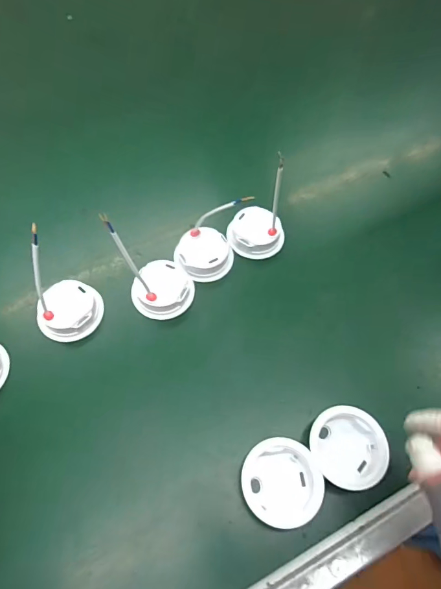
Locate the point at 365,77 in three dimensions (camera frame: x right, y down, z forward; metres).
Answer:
(0.236, -0.352, 0.651)

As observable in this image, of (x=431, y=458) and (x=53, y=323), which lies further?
(x=53, y=323)

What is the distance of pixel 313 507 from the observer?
13.62 inches

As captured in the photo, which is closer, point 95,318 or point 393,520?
point 393,520

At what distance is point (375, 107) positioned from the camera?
2.155 ft

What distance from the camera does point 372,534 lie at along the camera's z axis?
349 millimetres

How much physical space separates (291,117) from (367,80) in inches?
5.16

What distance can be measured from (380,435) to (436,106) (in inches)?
59.18

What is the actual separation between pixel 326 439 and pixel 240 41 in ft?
2.130

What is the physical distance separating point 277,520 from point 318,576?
5.4cm

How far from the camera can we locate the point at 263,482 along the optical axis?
1.215 feet

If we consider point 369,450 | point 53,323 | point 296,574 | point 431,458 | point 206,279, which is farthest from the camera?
point 206,279

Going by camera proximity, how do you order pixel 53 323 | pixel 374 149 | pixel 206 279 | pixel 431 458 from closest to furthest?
pixel 431 458 < pixel 53 323 < pixel 206 279 < pixel 374 149

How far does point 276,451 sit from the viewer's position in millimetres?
371

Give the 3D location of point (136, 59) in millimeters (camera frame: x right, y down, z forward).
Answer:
(-146, -405, 684)

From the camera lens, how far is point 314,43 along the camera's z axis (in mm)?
659

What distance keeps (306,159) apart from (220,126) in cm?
15.8

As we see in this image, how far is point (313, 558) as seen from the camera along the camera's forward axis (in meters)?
0.342

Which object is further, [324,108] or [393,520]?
[324,108]

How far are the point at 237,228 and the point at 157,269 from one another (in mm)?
117

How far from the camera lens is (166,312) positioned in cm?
45.0

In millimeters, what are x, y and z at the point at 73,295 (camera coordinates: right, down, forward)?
(-165, 1, 438)

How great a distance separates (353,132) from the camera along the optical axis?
2.128 feet
